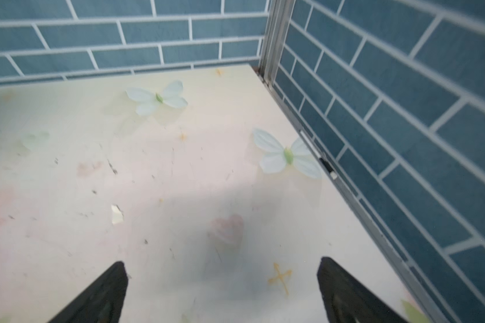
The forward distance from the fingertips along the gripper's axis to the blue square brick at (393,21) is 20.6 cm.
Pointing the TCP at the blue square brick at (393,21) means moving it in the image up.
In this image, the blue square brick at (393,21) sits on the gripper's right.
